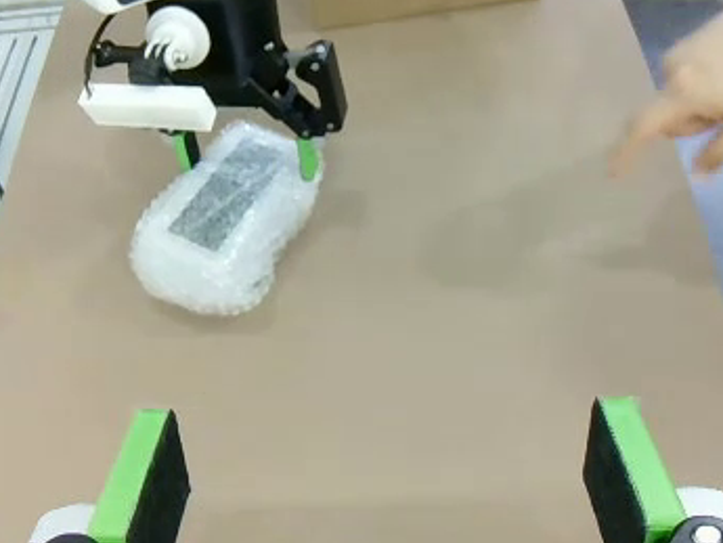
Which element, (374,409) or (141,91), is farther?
(374,409)

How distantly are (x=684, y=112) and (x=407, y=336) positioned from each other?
0.814ft

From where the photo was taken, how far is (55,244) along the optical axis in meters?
0.59

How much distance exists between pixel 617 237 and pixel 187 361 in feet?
1.13

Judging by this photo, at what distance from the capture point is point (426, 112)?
0.66 metres

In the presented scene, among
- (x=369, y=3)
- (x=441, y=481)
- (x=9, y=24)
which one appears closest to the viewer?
(x=441, y=481)

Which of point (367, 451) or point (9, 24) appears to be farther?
point (9, 24)

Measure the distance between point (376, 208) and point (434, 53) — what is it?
0.618ft

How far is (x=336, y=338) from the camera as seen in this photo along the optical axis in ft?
1.80

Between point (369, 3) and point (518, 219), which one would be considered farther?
point (369, 3)

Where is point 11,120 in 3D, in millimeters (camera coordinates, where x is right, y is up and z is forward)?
(-420, 174, 838)

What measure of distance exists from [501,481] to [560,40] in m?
0.43

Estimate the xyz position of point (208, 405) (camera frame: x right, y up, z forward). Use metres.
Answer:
(-0.107, -0.095, 0.525)

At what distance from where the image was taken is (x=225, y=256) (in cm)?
50.8

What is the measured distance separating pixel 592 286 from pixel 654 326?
0.06 metres

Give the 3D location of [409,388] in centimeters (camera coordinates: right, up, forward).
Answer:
(3.3, -8.2, 52.9)

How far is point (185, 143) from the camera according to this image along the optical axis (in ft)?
1.78

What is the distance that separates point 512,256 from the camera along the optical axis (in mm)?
583

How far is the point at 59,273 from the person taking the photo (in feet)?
1.90

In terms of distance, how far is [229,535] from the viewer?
477mm

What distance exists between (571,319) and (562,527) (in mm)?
157

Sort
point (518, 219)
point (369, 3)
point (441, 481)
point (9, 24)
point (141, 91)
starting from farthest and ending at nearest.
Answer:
point (9, 24)
point (369, 3)
point (518, 219)
point (441, 481)
point (141, 91)

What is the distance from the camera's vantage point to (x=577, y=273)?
1.880ft
